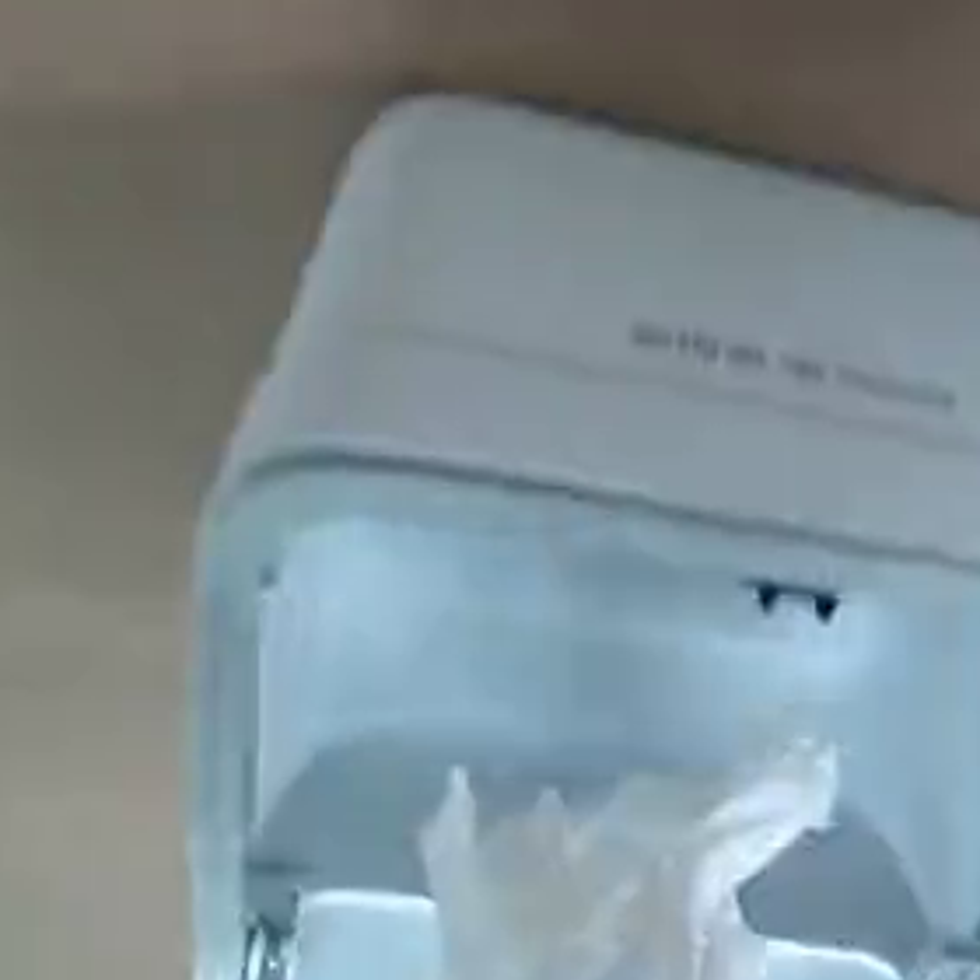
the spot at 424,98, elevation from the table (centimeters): 0
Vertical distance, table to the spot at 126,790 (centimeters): 0
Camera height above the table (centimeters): 24
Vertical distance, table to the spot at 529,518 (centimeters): 12
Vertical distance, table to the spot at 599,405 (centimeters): 10
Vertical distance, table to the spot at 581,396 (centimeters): 9
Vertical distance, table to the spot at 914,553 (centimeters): 11
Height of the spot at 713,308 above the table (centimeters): 6
